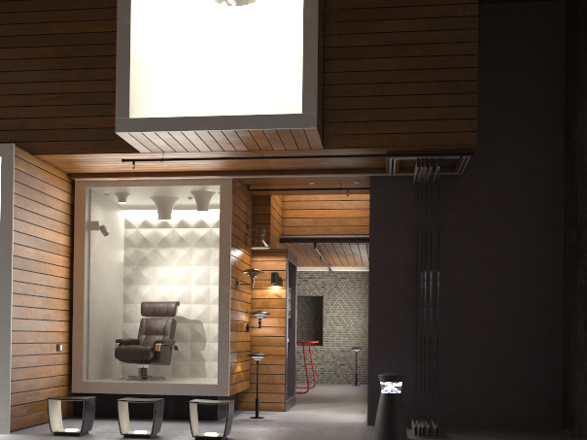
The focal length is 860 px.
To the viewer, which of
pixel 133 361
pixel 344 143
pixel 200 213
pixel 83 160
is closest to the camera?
pixel 344 143

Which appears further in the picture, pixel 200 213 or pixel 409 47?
pixel 200 213

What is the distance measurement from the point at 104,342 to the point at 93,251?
129 cm

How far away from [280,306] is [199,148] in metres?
3.57

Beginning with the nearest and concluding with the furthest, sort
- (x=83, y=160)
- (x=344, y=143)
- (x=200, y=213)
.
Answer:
1. (x=344, y=143)
2. (x=83, y=160)
3. (x=200, y=213)

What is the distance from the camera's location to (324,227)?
13.6 m

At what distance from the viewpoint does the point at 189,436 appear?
879 centimetres

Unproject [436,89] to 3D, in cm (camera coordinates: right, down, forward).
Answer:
(149, -134, 929)

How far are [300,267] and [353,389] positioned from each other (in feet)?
9.21

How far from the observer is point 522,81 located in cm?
1064

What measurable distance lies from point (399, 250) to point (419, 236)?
696 mm

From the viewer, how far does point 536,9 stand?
1074 cm

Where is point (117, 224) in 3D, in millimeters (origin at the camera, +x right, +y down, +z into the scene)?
(-2492, 65, 12130)

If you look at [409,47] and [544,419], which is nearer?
[409,47]

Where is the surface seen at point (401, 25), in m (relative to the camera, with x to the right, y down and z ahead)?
(1.13, -2.02, 9.43)

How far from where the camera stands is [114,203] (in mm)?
12021

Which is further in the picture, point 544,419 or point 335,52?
point 544,419

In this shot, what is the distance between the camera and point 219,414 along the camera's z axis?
10.6 meters

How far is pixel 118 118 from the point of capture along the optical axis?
340 inches

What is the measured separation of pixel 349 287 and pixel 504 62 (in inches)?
389

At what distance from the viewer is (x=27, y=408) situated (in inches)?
365

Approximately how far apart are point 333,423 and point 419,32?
4.61 m

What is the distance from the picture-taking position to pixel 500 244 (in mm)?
10400
